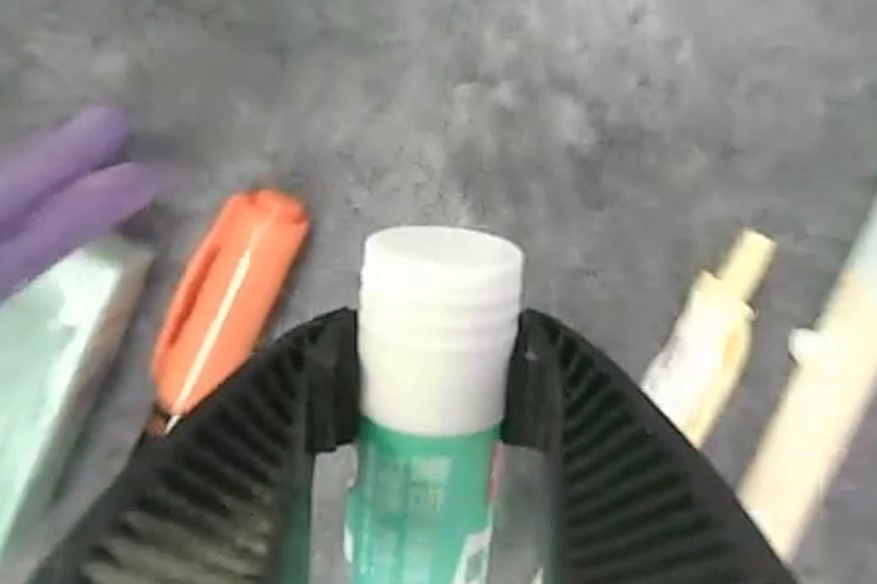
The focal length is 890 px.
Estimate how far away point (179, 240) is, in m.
0.16
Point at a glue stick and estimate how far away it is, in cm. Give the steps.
Position in the image: (438, 313)
Opposite edges: (358, 445), (499, 454)
Span in pixels = √((499 - 358)² + (454 - 445)²) = 141 px
Real span ≈ 1.9 cm
Distance from the camera = focal length · real span / span in pixels = 890 · 1.9 / 141 = 12.0 cm
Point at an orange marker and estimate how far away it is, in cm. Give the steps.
Position in the image: (240, 264)
Opposite edges: (174, 293), (260, 332)
Span in pixels = √((260 - 174)² + (332 - 293)²) = 94 px
Real span ≈ 1.6 cm
Distance from the camera = focal length · real span / span in pixels = 890 · 1.6 / 94 = 15.1 cm
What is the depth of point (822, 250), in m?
0.16
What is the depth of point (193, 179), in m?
0.16
